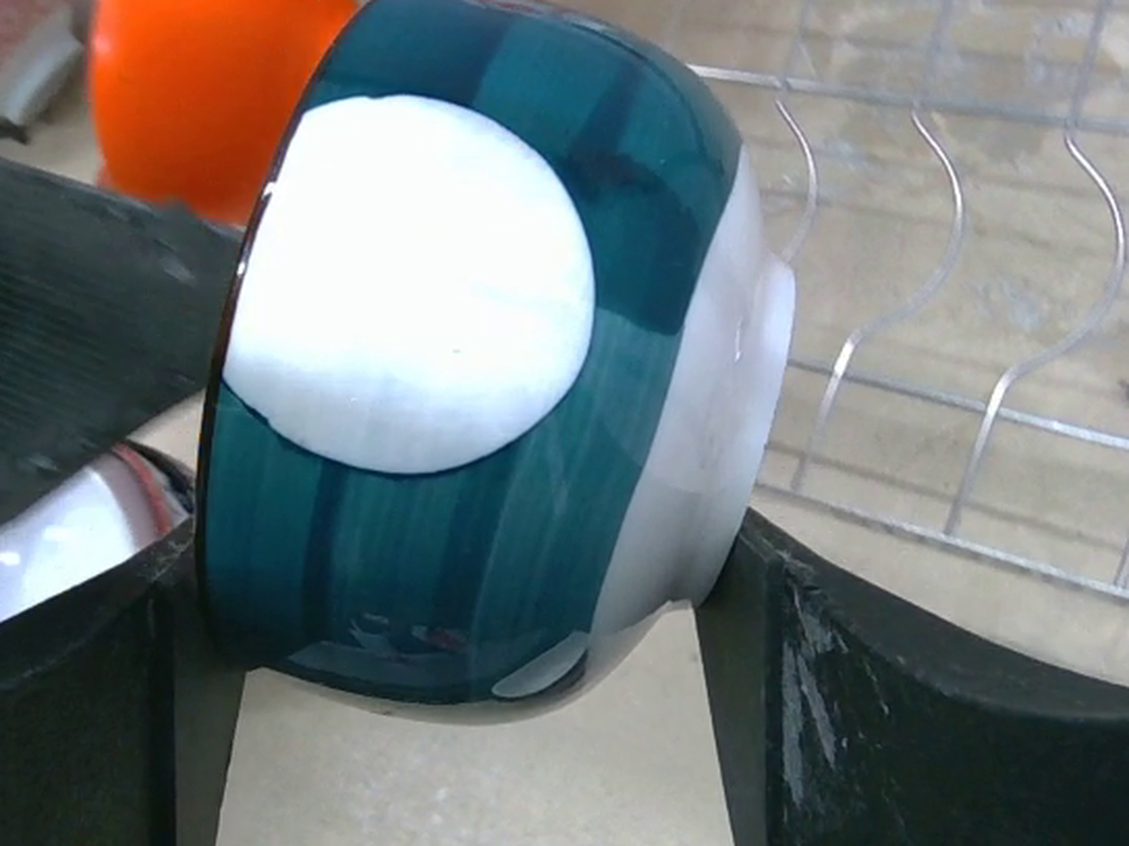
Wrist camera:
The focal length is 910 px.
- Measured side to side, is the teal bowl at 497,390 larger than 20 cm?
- nope
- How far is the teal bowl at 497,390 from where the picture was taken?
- Looks like 9.4 cm.
